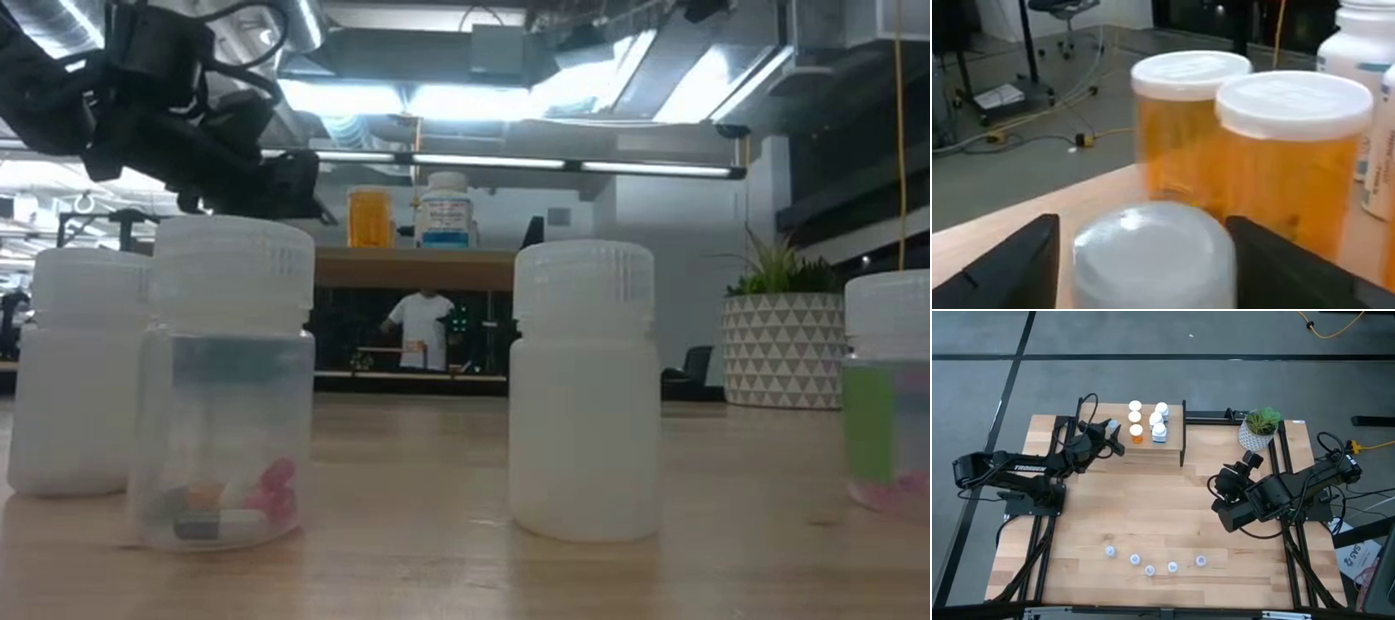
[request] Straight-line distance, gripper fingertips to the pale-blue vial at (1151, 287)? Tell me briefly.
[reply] My estimate: 1.0 inches.
